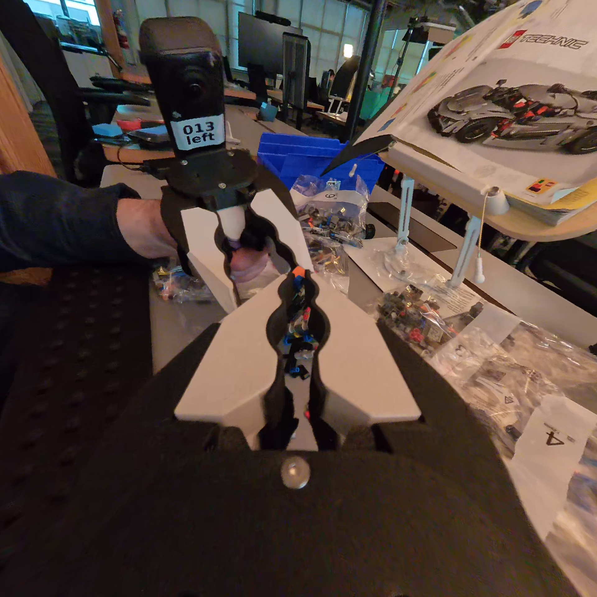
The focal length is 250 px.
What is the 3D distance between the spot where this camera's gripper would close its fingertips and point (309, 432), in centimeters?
15.4

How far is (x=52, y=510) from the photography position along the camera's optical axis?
0.151 meters

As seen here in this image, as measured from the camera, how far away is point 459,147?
0.308 m

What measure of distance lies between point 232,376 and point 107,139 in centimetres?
87.9

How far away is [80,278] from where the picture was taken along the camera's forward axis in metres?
0.296

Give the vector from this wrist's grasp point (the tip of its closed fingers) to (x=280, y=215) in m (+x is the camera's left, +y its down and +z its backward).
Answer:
(0.014, -0.050, -0.045)

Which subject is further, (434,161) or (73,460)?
(434,161)

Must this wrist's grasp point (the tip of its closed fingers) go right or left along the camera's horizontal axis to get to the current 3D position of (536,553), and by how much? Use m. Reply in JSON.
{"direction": "right", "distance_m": 0.040}

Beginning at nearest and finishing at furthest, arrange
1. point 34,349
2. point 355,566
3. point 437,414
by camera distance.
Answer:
point 355,566 < point 437,414 < point 34,349

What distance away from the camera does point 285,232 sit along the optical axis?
190mm

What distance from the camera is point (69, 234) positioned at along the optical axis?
0.282 metres

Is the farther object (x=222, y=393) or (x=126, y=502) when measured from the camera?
(x=222, y=393)

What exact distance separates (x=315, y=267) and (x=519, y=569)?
1.217 feet

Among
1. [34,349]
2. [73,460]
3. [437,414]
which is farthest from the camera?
[34,349]

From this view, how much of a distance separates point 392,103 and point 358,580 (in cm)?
67.8

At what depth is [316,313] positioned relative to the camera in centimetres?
10.4

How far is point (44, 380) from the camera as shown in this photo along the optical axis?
20.6cm

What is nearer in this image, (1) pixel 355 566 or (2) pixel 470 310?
(1) pixel 355 566

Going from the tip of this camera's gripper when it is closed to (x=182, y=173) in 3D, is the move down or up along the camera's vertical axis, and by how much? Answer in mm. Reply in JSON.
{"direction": "up", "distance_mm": 86}

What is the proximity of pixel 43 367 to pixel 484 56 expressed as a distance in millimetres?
632

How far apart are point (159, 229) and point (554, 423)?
0.454 metres

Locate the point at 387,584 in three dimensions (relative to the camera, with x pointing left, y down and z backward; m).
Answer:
(-0.013, 0.043, -0.037)

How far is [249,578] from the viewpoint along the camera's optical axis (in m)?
0.038

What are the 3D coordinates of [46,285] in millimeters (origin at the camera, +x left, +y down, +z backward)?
(286, -15, -283)

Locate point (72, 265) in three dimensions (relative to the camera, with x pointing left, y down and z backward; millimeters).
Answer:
(280, -41, -310)

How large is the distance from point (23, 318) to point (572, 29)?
79.6 centimetres

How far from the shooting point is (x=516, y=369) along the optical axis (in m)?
0.281
